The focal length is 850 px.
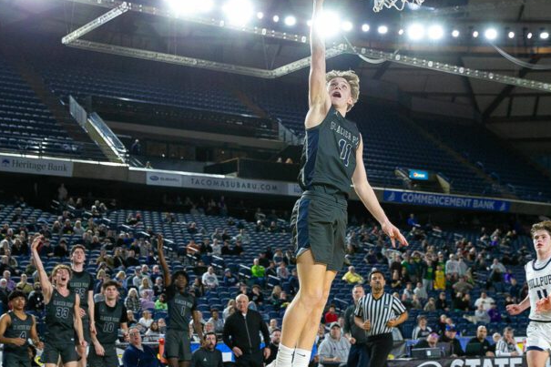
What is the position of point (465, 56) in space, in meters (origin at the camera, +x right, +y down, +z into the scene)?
(8.34, -5.56, 36.65)

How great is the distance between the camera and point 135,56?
2982 cm

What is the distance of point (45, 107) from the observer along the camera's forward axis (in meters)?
30.6

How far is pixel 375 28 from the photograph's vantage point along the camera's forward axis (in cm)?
3097

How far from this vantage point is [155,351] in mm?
13857

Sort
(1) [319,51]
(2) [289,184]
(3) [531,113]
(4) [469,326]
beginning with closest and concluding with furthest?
(1) [319,51] → (4) [469,326] → (2) [289,184] → (3) [531,113]

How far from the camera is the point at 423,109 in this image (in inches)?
1647

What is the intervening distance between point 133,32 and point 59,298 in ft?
80.1

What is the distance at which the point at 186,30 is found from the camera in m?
35.7

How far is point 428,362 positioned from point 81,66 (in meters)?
24.0

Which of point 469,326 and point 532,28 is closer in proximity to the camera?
point 469,326

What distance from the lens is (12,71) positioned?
3220 centimetres

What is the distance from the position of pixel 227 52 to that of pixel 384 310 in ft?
90.2

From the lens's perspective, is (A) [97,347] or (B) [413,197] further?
(B) [413,197]

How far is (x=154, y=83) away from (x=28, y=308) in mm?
21883

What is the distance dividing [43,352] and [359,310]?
417 cm

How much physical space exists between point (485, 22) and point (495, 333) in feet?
65.3

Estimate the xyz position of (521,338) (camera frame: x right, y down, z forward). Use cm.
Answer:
(578, 365, 1957)

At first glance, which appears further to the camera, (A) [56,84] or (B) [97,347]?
(A) [56,84]

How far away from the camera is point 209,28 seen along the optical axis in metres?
35.8

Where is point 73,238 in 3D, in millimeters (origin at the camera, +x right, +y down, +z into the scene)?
(-5035, 1367, 21641)

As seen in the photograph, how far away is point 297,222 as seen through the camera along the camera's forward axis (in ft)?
16.7

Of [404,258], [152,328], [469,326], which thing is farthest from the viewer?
[404,258]
